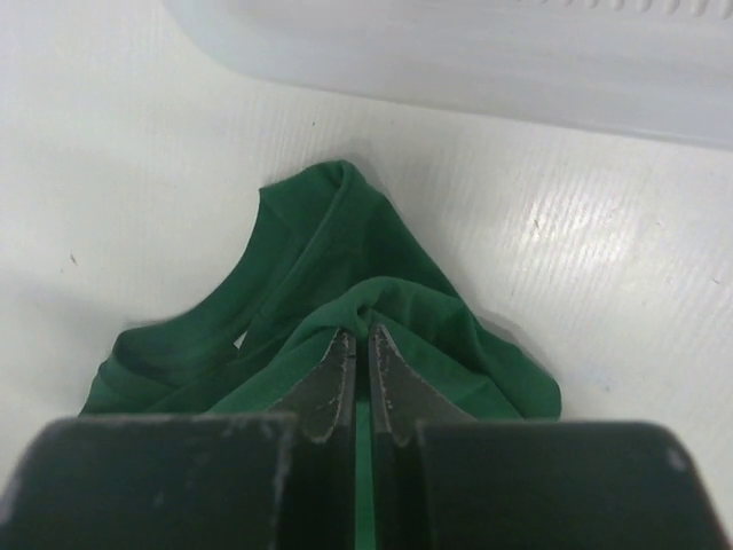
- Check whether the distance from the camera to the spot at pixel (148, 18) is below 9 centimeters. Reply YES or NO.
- NO
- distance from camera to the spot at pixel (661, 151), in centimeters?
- 18.6 centimeters
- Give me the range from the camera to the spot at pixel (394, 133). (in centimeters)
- 20.8 centimeters
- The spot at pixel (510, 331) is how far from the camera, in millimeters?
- 224 millimeters
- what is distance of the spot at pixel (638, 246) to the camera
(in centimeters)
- 19.9 centimeters
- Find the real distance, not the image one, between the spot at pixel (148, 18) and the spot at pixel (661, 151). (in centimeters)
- 24.6 centimeters
